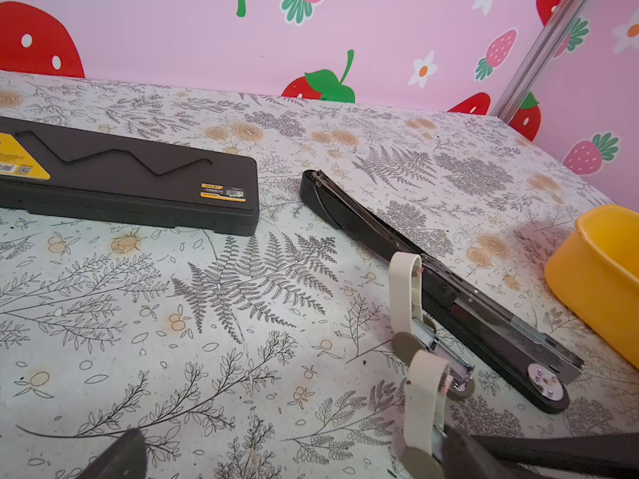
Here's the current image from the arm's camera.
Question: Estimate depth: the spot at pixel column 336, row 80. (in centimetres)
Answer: I'd estimate 60.4 cm.

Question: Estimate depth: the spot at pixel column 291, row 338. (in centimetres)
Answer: I'd estimate 24.0 cm.

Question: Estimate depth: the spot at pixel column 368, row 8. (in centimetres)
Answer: I'd estimate 55.1 cm.

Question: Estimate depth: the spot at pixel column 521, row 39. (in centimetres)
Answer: I'd estimate 73.2 cm.

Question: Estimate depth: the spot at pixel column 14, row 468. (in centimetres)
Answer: I'd estimate 14.5 cm.

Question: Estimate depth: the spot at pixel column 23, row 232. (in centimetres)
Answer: I'd estimate 23.3 cm.

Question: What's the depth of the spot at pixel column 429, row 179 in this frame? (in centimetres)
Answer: I'd estimate 48.0 cm.

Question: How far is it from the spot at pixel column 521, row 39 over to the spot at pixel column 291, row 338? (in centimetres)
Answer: About 79.5 cm.

